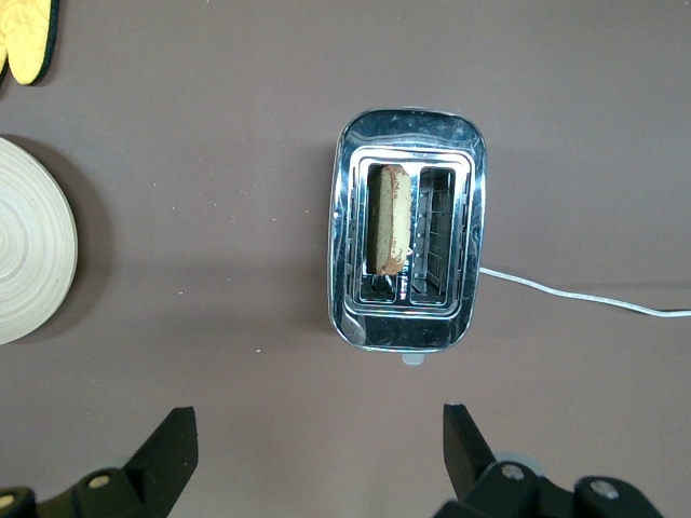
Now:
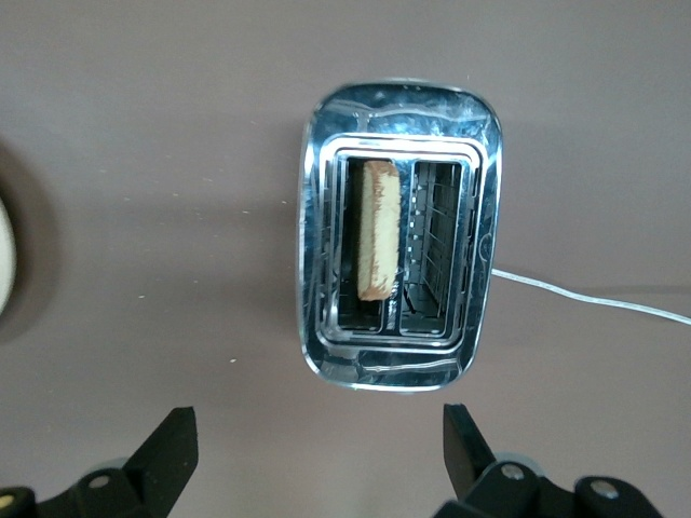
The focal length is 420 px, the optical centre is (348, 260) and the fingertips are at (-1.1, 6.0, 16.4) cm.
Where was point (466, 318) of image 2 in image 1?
[463, 290]
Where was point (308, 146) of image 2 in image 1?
[340, 154]
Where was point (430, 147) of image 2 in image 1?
[431, 156]
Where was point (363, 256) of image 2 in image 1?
[382, 239]
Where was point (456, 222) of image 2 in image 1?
[452, 215]
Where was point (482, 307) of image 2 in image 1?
[474, 281]
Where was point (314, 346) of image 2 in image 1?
[341, 314]
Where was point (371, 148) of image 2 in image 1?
[388, 157]
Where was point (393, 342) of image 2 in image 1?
[405, 310]
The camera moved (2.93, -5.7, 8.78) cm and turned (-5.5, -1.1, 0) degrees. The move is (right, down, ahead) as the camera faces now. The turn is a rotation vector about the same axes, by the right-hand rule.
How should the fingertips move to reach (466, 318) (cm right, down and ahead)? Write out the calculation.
Match in image 1: (463, 290)
Lens distortion: small
Corrected for the turn = (463, 290) rotated by (5.5, 1.1, 0) degrees = (471, 250)
Shift in y = 250 − 318 = -68 px
Pixels from centre = 250 − 260 = -10 px
Depth = (focal length × move down − pixels from centre × move ahead) ÷ shift = (420 × (-5.7) − (-10) × 8.78) ÷ (-68) = (-2394 − (-87.8)) ÷ (-68) = -2306.2 ÷ (-68) = 33.9 cm
Right of the camera = (x − centre x) × depth ÷ focal length = (466 − 348) × 33.9 ÷ 420 = 9.5 cm
Down from the camera = (y − centre y) × depth ÷ focal length = (318 − 260) × 33.9 ÷ 420 = 4.7 cm
From the fingertips = (right, down, depth) − fingertips = (9.5, 4.7, 33.9) − (-1.1, 6.0, 16.4) = (10.6, -1.3, 17.5) cm
Between the fingers? no
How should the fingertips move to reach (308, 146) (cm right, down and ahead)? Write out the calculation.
Match in image 1: (340, 154)
Lens distortion: small
Corrected for the turn = (340, 154) rotated by (5.5, 1.1, 0) degrees = (348, 110)
Shift in x = 348 − 308 = 40 px
Pixels from centre = 348 − 348 = 0 px
Depth = (focal length × move right − pixels from centre × move ahead) ÷ shift = (420 × 2.93 − 0 × 8.78) ÷ 40 = (1230.6 − 0) ÷ 40 = 1230.6 ÷ 40 = 30.8 cm
Right of the camera = (x − centre x) × depth ÷ focal length = (308 − 348) × 30.8 ÷ 420 = -2.9 cm
Down from the camera = (y − centre y) × depth ÷ focal length = (146 − 260) × 30.8 ÷ 420 = -8.4 cm
From the fingertips = (right, down, depth) − fingertips = (-2.9, -8.4, 30.8) − (-1.1, 6.0, 16.4) = (-1.8, -14.4, 14.4) cm
Between the fingers? no
